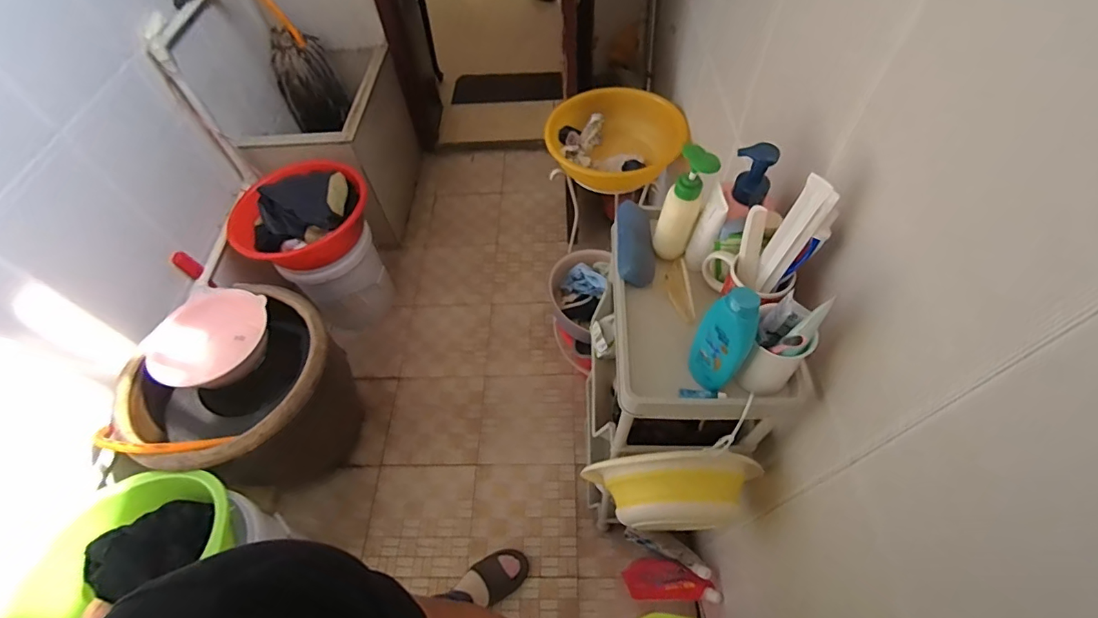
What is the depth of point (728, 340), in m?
0.55
